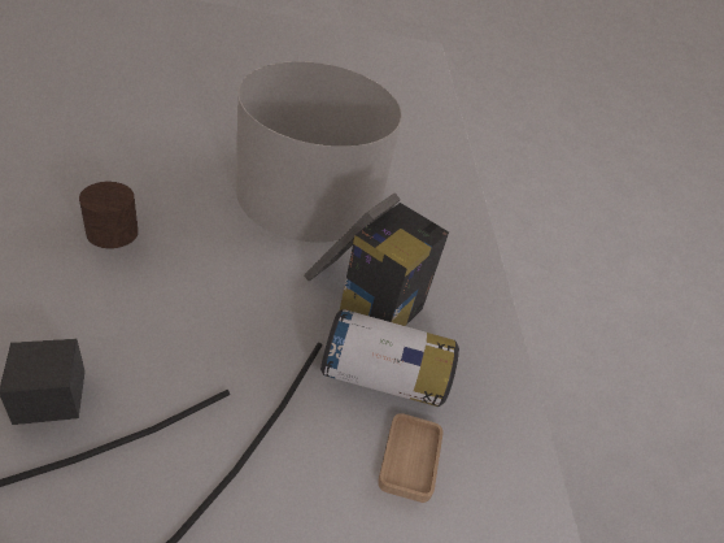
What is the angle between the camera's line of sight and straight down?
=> 46 degrees.
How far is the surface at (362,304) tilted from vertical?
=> 0 degrees.
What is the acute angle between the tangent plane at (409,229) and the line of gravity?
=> 90 degrees.
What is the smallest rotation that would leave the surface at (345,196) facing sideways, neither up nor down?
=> 0 degrees.
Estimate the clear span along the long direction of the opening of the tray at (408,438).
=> 68 millimetres.
